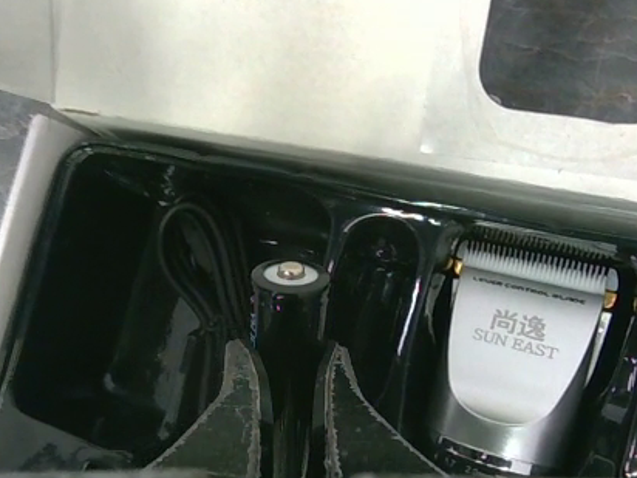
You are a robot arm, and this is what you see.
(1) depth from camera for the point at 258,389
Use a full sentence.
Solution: Looking through the camera, the point at 258,389 is about 112 millimeters away.
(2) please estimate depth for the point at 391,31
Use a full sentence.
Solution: The image puts the point at 391,31 at a depth of 156 millimeters.
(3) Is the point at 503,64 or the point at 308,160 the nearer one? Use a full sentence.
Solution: In the comparison between the point at 503,64 and the point at 308,160, the closer to the camera is the point at 503,64.
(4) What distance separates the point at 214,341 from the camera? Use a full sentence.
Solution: The z-distance from the camera to the point at 214,341 is 214 millimeters.
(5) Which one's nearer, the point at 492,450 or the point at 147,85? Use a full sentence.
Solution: Between the point at 492,450 and the point at 147,85, the lens is nearest to the point at 492,450.
